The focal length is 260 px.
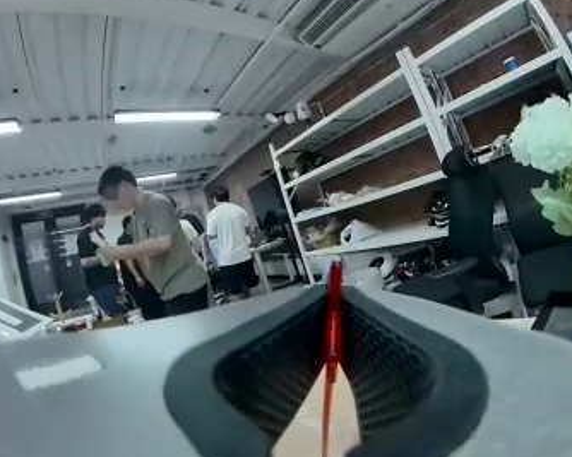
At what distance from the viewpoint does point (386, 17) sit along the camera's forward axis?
171.1 centimetres

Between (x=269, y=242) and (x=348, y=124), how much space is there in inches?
94.91

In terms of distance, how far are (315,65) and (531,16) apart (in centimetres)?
246.7

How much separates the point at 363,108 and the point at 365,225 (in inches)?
44.23

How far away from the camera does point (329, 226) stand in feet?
8.934

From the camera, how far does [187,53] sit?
2.158 metres

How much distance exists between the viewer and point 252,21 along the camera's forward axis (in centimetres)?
181.5

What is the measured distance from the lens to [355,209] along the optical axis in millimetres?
2928

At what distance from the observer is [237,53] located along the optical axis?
2350 mm

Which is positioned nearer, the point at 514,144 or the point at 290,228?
the point at 514,144

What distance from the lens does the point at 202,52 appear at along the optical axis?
218.8 cm

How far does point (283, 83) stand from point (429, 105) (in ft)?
7.747

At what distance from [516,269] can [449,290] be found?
1.173 ft

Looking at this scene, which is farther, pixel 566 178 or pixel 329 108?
pixel 329 108

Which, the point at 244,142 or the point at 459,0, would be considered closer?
the point at 459,0

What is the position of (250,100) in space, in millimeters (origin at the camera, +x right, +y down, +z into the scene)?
(-573, -1850, 3514)

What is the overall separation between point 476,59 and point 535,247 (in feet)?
5.416

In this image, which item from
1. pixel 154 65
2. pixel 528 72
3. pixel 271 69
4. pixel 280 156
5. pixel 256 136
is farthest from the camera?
pixel 256 136

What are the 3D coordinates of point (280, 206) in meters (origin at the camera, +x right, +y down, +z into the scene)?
(-0.087, -0.305, 3.638)

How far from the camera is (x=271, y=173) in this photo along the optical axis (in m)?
3.579

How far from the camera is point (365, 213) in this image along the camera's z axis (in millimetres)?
2836

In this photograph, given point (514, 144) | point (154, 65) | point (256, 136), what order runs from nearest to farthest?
point (514, 144) < point (154, 65) < point (256, 136)

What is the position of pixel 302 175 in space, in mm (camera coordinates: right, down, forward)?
(168, -568, 2760)
